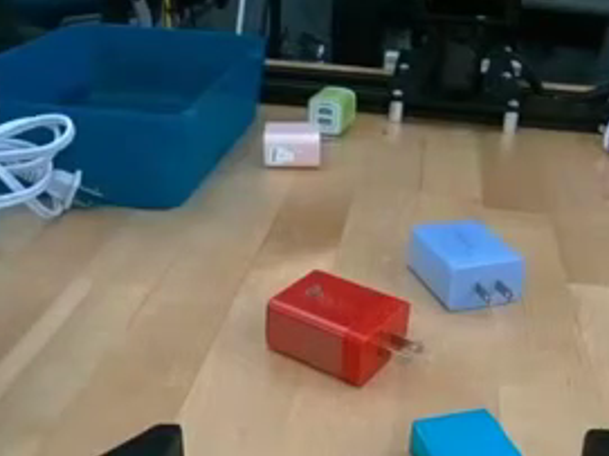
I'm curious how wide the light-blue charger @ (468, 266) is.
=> 6.3cm
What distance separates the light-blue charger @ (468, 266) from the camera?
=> 39.3cm
